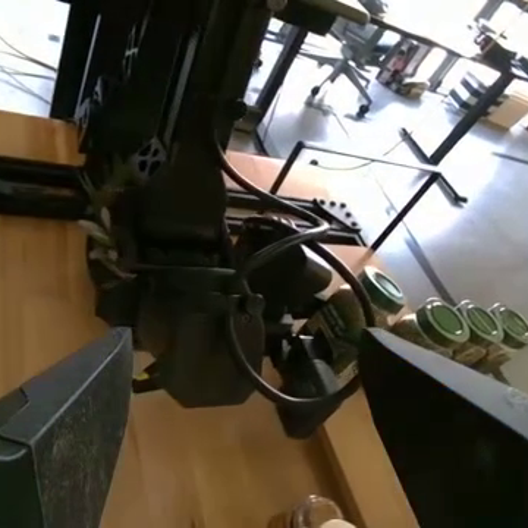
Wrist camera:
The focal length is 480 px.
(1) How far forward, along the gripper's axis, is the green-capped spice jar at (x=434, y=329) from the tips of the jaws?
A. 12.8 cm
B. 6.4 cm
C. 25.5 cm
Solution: C.
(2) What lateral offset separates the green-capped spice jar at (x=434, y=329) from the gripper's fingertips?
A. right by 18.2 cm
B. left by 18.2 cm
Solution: A.
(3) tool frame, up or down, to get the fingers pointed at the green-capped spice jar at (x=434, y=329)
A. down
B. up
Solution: A.
